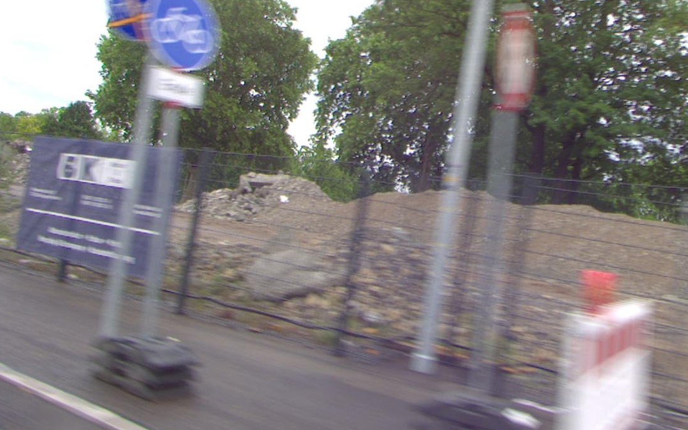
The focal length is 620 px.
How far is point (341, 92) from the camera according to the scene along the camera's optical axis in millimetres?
53379

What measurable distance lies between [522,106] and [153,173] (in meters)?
5.86

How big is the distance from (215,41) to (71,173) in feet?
17.9

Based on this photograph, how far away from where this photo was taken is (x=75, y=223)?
9646 mm

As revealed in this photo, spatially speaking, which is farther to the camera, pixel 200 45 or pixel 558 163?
pixel 558 163

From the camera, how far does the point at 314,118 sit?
52.8 metres

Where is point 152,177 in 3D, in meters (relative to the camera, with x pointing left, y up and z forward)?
(2.54, 0.48, 8.80)

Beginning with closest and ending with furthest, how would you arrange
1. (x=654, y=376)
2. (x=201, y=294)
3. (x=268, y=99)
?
(x=654, y=376) → (x=201, y=294) → (x=268, y=99)

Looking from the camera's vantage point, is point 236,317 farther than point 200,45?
Yes

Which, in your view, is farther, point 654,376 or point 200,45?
point 654,376

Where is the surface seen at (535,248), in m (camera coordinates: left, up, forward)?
(-7.00, -1.17, 22.14)

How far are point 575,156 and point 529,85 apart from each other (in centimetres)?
2859

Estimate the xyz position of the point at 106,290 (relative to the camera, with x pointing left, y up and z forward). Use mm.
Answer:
(3500, -1091, 9810)

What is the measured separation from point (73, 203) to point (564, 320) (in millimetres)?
7601

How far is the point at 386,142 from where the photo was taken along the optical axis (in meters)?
55.9

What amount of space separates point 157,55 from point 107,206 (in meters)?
4.92

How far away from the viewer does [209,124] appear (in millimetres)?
63566

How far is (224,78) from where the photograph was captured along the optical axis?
68376mm

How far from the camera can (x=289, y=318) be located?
8.87m

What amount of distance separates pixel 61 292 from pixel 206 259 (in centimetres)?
262

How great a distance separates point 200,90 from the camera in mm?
5146

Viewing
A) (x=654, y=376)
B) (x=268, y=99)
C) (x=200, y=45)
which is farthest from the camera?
(x=268, y=99)

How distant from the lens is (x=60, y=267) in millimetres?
9847
